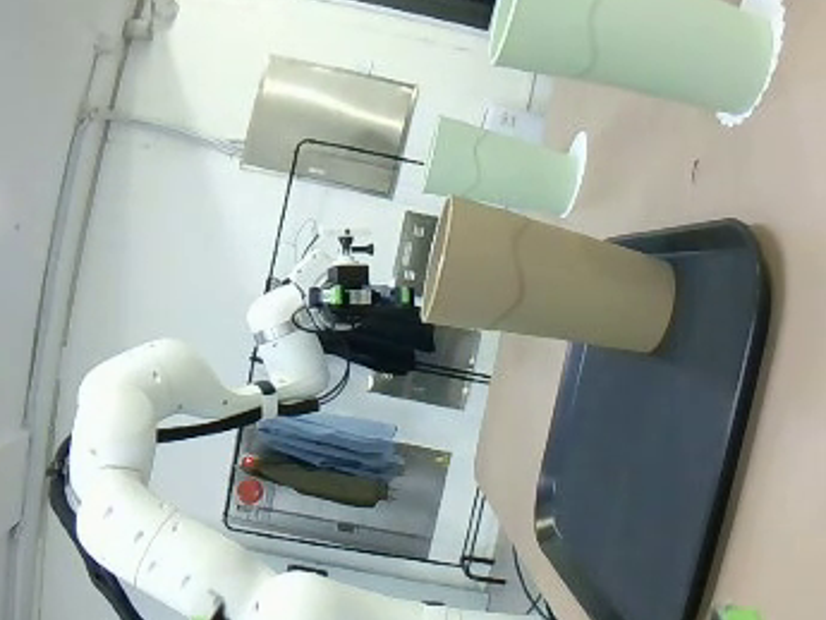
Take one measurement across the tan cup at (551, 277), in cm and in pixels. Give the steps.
True size ~ 7.1 cm
Edge pixels: (544, 336), (558, 227)
Size in the image = sqrt((558 - 544)**2 + (336 - 227)**2) = 110 px
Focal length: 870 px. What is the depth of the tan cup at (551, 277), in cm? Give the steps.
Distance from the camera = focal length * true size / size in the image = 870 * 7.1 / 110 = 56.2 cm
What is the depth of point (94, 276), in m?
4.115
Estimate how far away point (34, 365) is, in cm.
385.0
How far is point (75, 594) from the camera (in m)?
4.290
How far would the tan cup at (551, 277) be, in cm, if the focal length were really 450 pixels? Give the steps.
Distance from the camera = focal length * true size / size in the image = 450 * 7.1 / 110 = 29.0 cm
